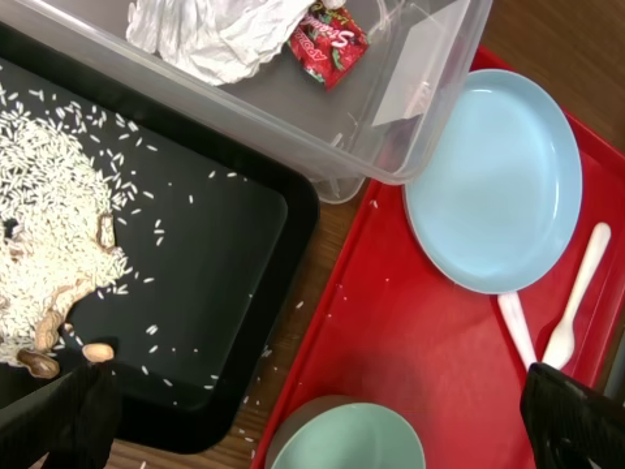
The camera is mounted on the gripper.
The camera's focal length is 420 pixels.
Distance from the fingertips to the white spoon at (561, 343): 15.0 inches.
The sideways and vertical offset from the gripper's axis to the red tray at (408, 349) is 2.8 inches to the right and 6.5 inches down.
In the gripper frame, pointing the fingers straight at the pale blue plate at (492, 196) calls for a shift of 5.9 inches to the right and 2.3 inches down.
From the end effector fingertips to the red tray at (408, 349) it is 10.6 inches.
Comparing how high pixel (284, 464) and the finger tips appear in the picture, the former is lower.
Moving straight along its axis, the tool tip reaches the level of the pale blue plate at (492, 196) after 10.9 inches.
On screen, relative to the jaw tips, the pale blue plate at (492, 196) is higher.
